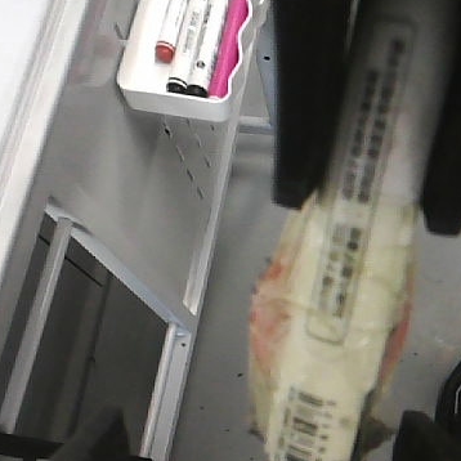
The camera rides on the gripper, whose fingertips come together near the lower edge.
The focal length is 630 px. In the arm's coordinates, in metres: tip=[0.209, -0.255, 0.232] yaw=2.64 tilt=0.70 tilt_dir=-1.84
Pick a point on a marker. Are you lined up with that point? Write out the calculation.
Marker: at (170, 32)
Where the gripper would land if it went straight down: (259, 454)
Error right in the image ≈ -0.117 m
Error up in the image ≈ 0.318 m
Image right, in the arm's axes = (cos(yaw), sin(yaw)) = (cos(2.64), sin(2.64)) = (-0.877, 0.481)
Image up, in the arm's axes = (-sin(yaw), cos(yaw)) = (-0.481, -0.877)
Move = error right × image right + error up × image up = -0.117 × (-0.877, 0.481) + 0.318 × (-0.481, -0.877) = (-0.050, -0.335) m
New position = tip + move = (0.209, -0.255) + (-0.050, -0.335) = (0.159, -0.590) m
Distance to move = √((-0.050)² + (-0.335)²) = 0.339 m
Lined up (within 0.02 m)? 0.339 ≥ 0.02, so no
